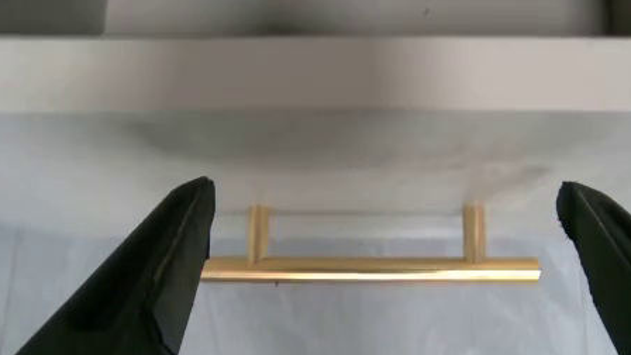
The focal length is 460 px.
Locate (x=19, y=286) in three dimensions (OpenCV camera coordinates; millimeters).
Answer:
(-438, 163, 713)

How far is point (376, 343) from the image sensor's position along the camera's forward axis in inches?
22.70

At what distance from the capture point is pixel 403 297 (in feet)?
1.890

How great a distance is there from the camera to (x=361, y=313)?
1.930ft

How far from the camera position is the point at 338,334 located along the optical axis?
586mm

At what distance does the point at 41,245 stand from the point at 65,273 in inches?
2.34

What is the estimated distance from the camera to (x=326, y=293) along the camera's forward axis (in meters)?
0.588

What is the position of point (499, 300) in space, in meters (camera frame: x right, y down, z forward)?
(0.238, 0.159, 0.570)

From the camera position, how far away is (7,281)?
71.8cm

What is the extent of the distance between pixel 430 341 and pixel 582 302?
19.8 centimetres

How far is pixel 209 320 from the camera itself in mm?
608

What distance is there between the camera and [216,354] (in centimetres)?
60.4

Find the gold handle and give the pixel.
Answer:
(372, 272)

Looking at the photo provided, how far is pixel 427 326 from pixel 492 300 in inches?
3.60
